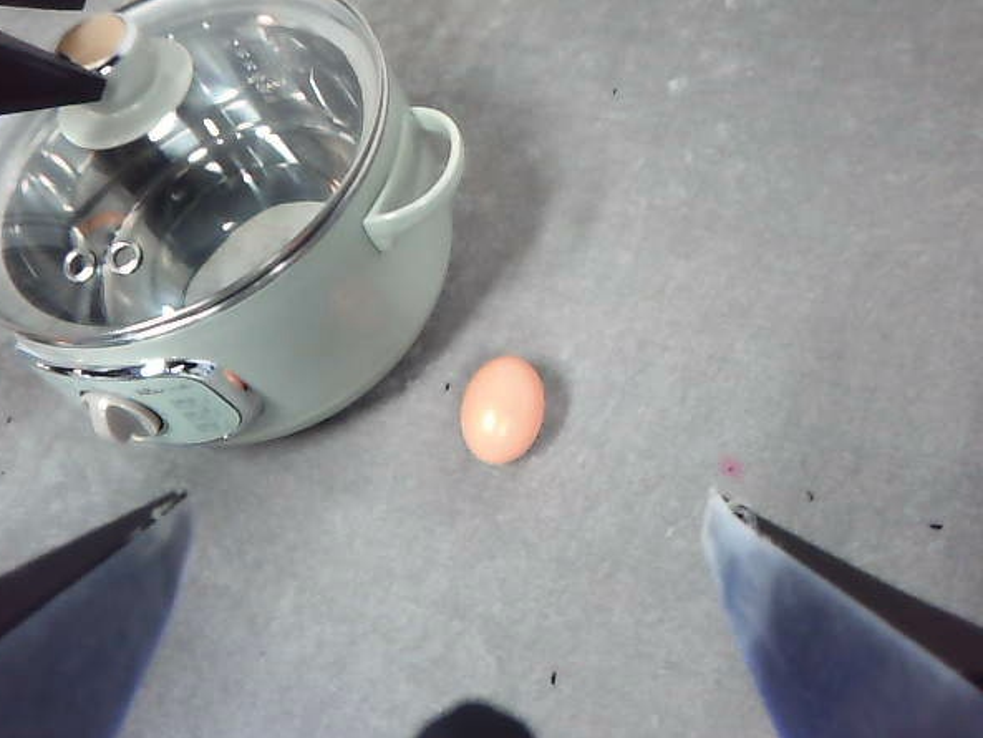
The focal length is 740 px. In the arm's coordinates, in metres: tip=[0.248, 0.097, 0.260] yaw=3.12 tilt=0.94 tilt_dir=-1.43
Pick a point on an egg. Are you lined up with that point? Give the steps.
Egg: pixel (501, 408)
Going straight down, the gripper lands at: (577, 705)
Gap right in the image ~ -0.026 m
Gap up in the image ~ 0.131 m
Image right, in the arm's axes = (cos(yaw), sin(yaw)) = (cos(3.12), sin(3.12)) = (-1.000, 0.022)
Image up, in the arm's axes = (-sin(yaw), cos(yaw)) = (-0.022, -1.000)
Move = gap right * image right + gap up * image up = -0.026 * (-1.000, 0.022) + 0.131 * (-0.022, -1.000) = (0.023, -0.132) m
New position = tip + move = (0.248, 0.097) + (0.023, -0.132) = (0.271, -0.035) m
Length of the move = sqrt(0.023**2 + (-0.132)**2) = 0.134 m
Lined up (within 0.02 m)? 0.134 >= 0.02, so no
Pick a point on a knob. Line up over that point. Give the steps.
Knob: pixel (121, 75)
Going straight down, the gripper lands at: (577, 705)
Gap right in the image ~ -0.169 m
Gap up in the image ~ 0.234 m
Image right, in the arm's axes = (cos(yaw), sin(yaw)) = (cos(3.12), sin(3.12)) = (-1.000, 0.022)
Image up, in the arm's axes = (-sin(yaw), cos(yaw)) = (-0.022, -1.000)
Move = gap right * image right + gap up * image up = -0.169 * (-1.000, 0.022) + 0.234 * (-0.022, -1.000) = (0.164, -0.238) m
New position = tip + move = (0.248, 0.097) + (0.164, -0.238) = (0.412, -0.141) m
Length of the move = sqrt(0.164**2 + (-0.238)**2) = 0.289 m
Lined up already (within 0.02 m)? 0.289 >= 0.02, so no
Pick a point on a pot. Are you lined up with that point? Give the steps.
Pot: pixel (310, 330)
Going straight down, the gripper lands at: (577, 705)
Gap right in the image ~ -0.107 m
Gap up in the image ~ 0.152 m
Image right, in the arm's axes = (cos(yaw), sin(yaw)) = (cos(3.12), sin(3.12)) = (-1.000, 0.022)
Image up, in the arm's axes = (-sin(yaw), cos(yaw)) = (-0.022, -1.000)
Move = gap right * image right + gap up * image up = -0.107 * (-1.000, 0.022) + 0.152 * (-0.022, -1.000) = (0.104, -0.154) m
New position = tip + move = (0.248, 0.097) + (0.104, -0.154) = (0.352, -0.057) m
Length of the move = sqrt(0.104**2 + (-0.154)**2) = 0.186 m
Lined up (within 0.02 m)? 0.186 >= 0.02, so no
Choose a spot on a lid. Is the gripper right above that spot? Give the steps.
Lid: pixel (171, 153)
Going straight down, the gripper lands at: (577, 705)
Gap right in the image ~ -0.215 m
Gap up in the image ~ 0.297 m
Image right, in the arm's axes = (cos(yaw), sin(yaw)) = (cos(3.12), sin(3.12)) = (-1.000, 0.022)
Image up, in the arm's axes = (-sin(yaw), cos(yaw)) = (-0.022, -1.000)
Move = gap right * image right + gap up * image up = -0.215 * (-1.000, 0.022) + 0.297 * (-0.022, -1.000) = (0.208, -0.302) m
New position = tip + move = (0.248, 0.097) + (0.208, -0.302) = (0.456, -0.205) m
Length of the move = sqrt(0.208**2 + (-0.302)**2) = 0.367 m
Lined up (within 0.02 m)? 0.367 >= 0.02, so no
